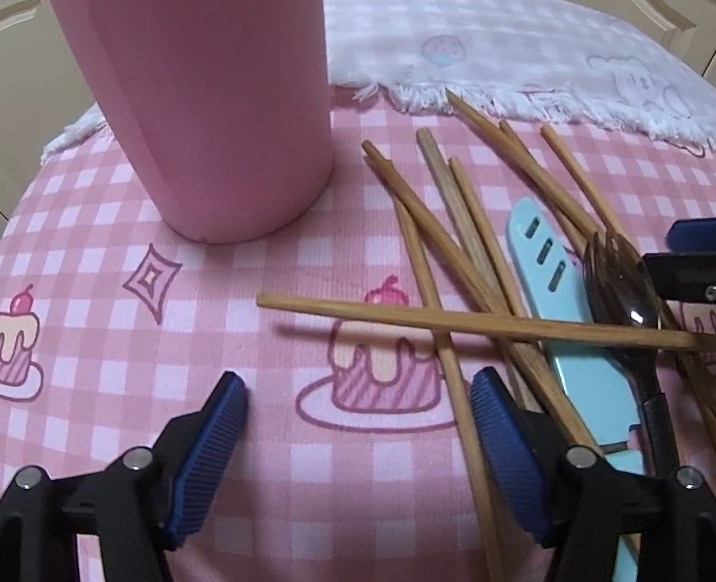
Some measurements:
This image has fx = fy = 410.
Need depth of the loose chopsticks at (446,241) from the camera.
14.0 centimetres.
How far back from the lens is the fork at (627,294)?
11.9 centimetres.
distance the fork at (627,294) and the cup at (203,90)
14.6 centimetres.
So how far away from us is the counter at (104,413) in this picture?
11.7 centimetres.
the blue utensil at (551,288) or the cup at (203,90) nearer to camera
The cup.
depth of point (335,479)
11.1 centimetres.
